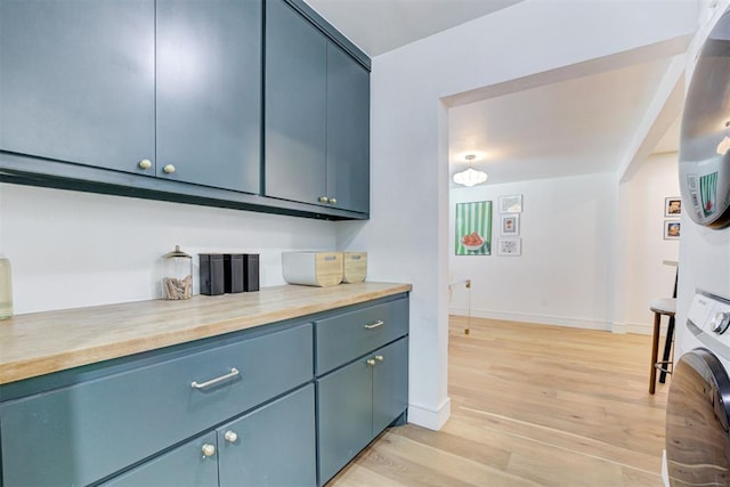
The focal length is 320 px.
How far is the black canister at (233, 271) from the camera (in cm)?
157.9
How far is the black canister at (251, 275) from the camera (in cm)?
167.3
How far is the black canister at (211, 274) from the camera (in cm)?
151.2
